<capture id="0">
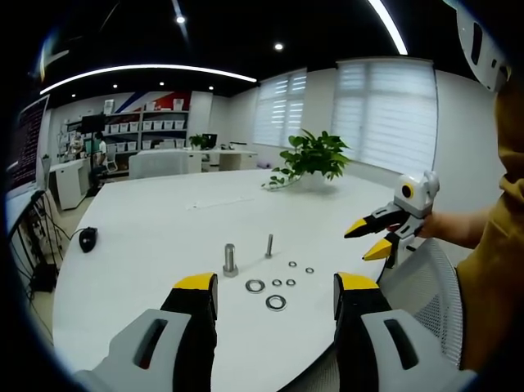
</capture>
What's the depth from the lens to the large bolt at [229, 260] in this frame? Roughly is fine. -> 0.31 m
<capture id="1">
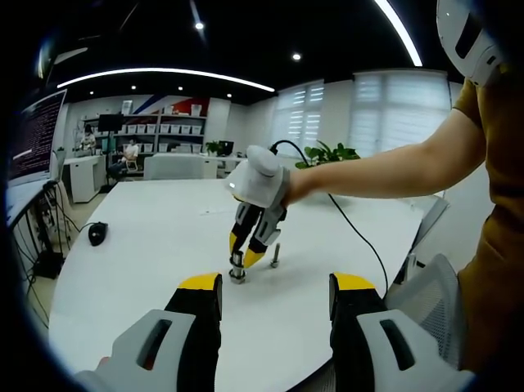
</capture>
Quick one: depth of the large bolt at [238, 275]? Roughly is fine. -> 0.31 m
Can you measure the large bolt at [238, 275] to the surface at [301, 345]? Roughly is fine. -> 0.18 m
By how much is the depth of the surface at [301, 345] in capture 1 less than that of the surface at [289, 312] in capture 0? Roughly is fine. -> 0.06 m
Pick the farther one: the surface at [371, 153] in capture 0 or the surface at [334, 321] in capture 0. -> The surface at [371, 153] in capture 0
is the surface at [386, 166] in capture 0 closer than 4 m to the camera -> Yep
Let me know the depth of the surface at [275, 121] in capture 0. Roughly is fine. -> 3.80 m
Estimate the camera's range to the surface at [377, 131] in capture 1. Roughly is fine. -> 2.15 m
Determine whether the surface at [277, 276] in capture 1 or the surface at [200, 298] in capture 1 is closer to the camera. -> The surface at [200, 298] in capture 1
